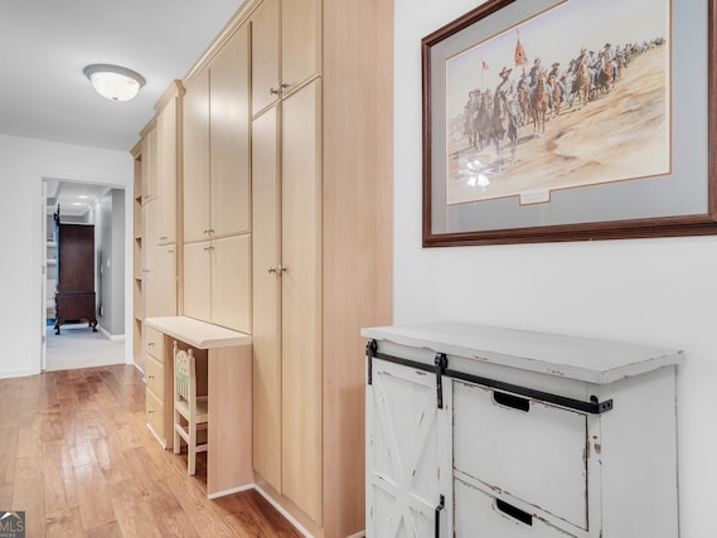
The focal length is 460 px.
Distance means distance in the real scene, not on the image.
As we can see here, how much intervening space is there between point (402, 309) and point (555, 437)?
3.36 feet

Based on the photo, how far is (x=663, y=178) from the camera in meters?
1.17

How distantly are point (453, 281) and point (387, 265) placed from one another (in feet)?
1.15

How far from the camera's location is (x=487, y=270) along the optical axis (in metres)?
1.63

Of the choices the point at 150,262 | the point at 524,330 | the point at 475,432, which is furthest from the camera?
the point at 150,262

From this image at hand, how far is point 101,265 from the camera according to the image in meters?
8.34

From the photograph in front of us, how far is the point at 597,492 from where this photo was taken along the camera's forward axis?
926mm

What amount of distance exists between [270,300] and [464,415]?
120cm

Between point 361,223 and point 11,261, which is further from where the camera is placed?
point 11,261

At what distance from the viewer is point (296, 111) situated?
6.39 ft

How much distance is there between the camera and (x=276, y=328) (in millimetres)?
2109

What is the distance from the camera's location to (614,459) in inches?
37.3

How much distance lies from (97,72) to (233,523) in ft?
9.90

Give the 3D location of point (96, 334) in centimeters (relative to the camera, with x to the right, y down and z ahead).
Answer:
(-448, 112, 771)

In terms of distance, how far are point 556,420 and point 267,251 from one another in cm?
152

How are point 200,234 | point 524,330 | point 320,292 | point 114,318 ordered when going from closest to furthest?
point 524,330
point 320,292
point 200,234
point 114,318

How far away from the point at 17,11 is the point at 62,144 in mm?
2895

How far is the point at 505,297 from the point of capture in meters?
1.56

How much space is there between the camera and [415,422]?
4.52ft

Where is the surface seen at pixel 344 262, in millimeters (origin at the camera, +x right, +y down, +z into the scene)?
(-58, -26, 1888)

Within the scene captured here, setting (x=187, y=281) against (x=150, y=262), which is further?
(x=150, y=262)

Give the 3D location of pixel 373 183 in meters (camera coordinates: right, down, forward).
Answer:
(0.06, -0.37, 1.98)

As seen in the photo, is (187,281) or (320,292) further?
(187,281)
